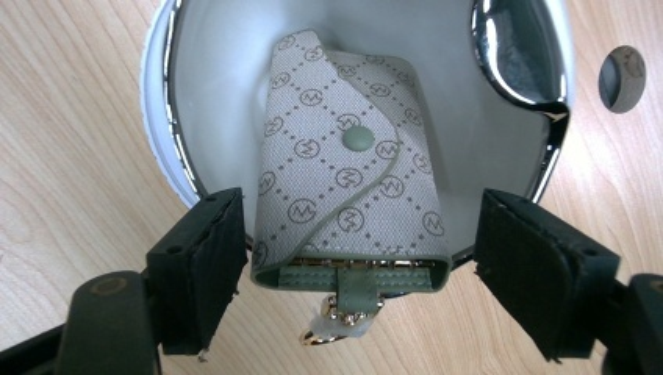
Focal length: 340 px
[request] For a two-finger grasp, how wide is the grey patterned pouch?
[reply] 4.9 cm
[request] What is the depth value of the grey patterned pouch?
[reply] 8.8 cm
